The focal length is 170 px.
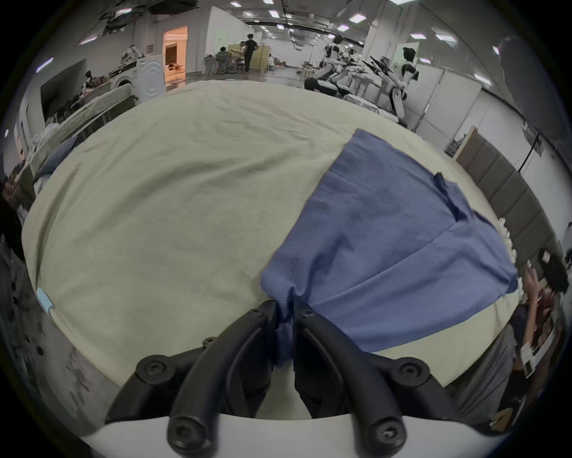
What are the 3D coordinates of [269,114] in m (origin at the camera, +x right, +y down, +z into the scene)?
(-0.036, -0.253, 0.313)

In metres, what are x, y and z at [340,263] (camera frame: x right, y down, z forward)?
(0.051, 0.031, 0.151)

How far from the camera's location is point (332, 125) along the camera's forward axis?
1.108 feet

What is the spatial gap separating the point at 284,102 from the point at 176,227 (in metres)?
0.48

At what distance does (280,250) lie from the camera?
0.14 meters

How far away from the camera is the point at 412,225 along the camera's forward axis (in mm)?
202

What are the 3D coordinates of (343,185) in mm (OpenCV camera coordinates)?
(75, -59, 212)

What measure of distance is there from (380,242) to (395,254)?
23 mm

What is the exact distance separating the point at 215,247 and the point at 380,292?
15.2cm

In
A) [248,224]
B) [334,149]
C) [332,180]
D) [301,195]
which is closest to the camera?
[248,224]

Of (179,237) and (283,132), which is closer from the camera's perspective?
(179,237)

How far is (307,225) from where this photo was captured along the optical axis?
0.16 m

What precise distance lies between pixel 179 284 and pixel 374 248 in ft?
0.60

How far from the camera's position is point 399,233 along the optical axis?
187mm

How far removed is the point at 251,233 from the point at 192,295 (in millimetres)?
68

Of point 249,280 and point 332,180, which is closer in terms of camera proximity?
point 249,280

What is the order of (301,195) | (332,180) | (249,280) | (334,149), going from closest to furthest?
1. (249,280)
2. (301,195)
3. (332,180)
4. (334,149)

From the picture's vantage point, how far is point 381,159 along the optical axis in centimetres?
27.8

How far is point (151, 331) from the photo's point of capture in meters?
0.08

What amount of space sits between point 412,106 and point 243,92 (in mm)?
4010

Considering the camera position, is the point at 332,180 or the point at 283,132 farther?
the point at 283,132

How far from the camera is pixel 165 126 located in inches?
9.33

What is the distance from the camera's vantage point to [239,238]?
0.13 meters
